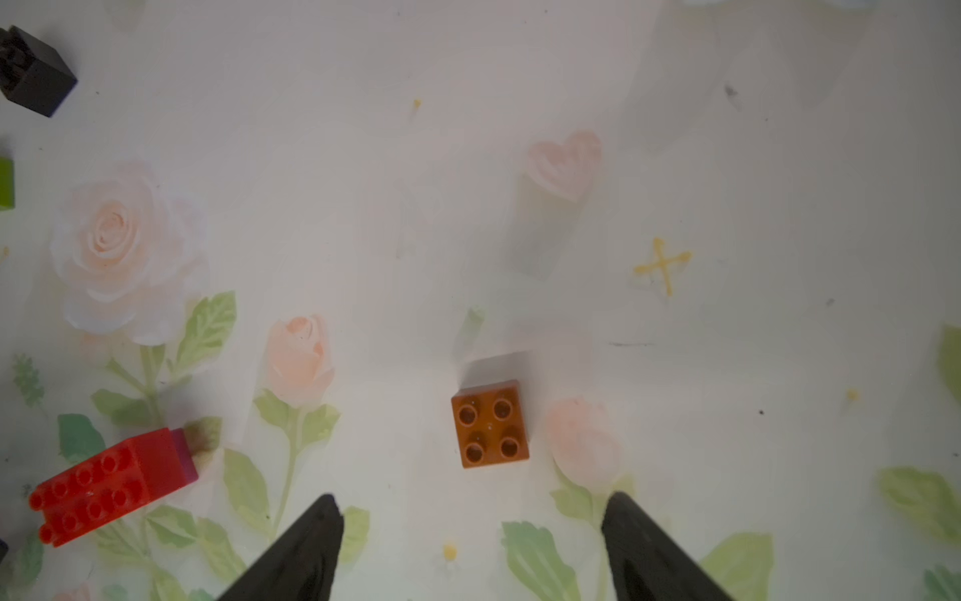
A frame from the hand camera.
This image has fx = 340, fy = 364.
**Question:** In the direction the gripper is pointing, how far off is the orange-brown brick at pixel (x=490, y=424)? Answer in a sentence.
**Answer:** Looking down the gripper's axis, the fingertips are behind the orange-brown brick at pixel (x=490, y=424) by 5.5 centimeters.

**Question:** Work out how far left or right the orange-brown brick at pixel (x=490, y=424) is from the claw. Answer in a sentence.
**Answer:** The side offset from the fingertips to the orange-brown brick at pixel (x=490, y=424) works out to 0.7 centimeters to the right.

